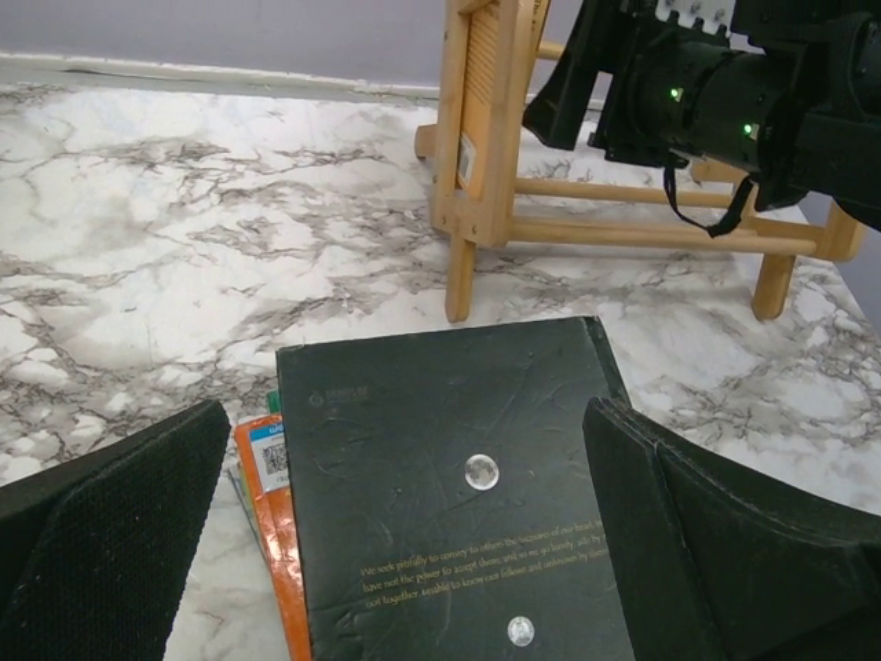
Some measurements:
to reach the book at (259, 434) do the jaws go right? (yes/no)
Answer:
no
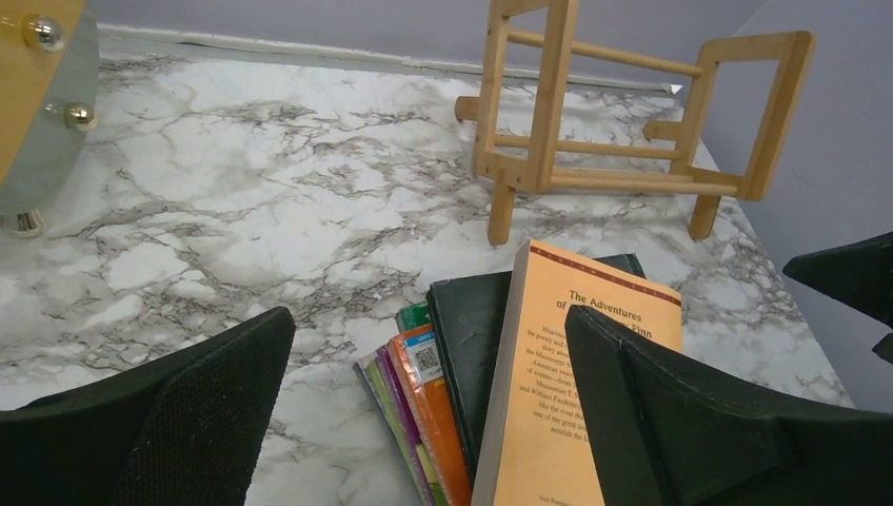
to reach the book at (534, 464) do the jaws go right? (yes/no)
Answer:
yes
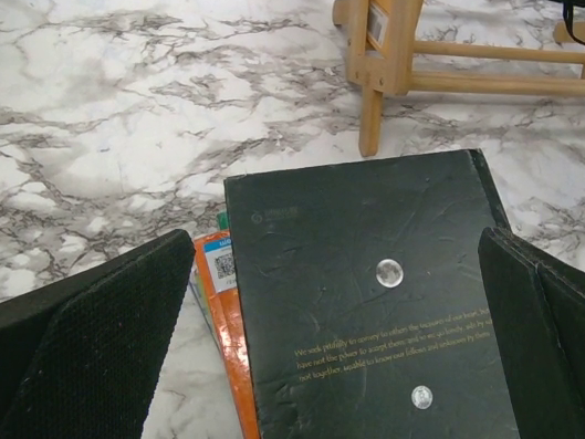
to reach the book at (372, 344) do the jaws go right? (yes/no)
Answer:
yes
